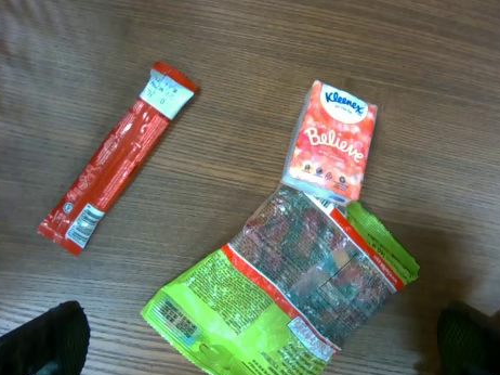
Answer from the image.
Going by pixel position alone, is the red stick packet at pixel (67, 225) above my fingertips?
yes
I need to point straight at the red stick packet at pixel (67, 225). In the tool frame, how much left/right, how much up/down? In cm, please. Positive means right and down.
(-14.2, 5.8)
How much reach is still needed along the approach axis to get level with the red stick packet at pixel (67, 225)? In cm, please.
14.5
